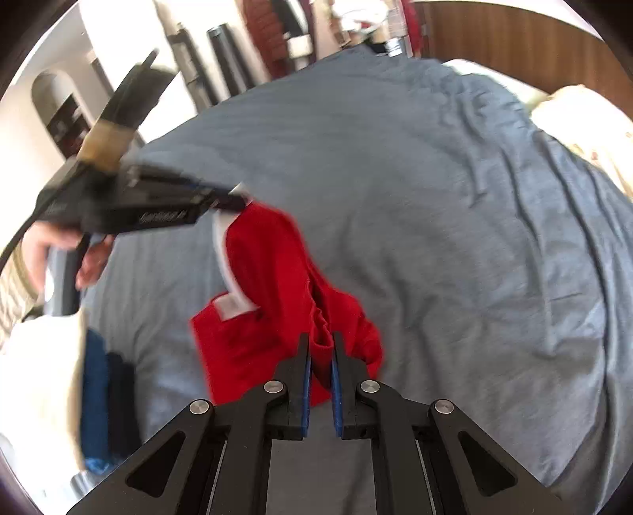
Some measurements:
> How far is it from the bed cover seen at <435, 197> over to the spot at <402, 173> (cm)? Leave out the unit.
6.8
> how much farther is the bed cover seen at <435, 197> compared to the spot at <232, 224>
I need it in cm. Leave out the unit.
9.7
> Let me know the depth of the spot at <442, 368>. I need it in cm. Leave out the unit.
17.8
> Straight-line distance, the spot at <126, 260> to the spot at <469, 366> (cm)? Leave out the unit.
56.0
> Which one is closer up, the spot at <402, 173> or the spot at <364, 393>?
spot at <364, 393>
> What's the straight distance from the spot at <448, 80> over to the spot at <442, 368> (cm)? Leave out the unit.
74.5
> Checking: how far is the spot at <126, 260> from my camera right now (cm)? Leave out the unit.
37.6
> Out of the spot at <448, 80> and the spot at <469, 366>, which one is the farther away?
spot at <448, 80>
